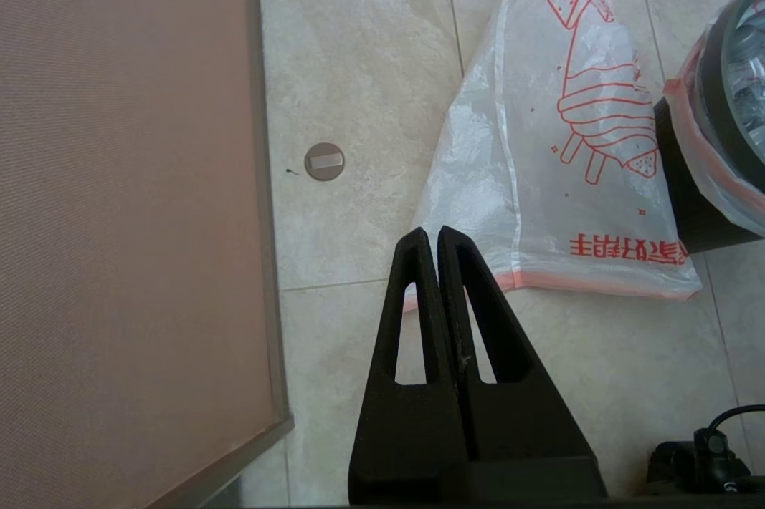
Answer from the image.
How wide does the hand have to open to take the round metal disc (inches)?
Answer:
The round metal disc is roughly 2.3 in across.
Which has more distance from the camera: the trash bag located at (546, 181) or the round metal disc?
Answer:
Of the two, the round metal disc and the trash bag located at (546, 181), the farther is the round metal disc.
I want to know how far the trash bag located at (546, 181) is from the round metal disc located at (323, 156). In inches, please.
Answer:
As the crow flies, the trash bag located at (546, 181) to the round metal disc located at (323, 156) is 12.7 in.
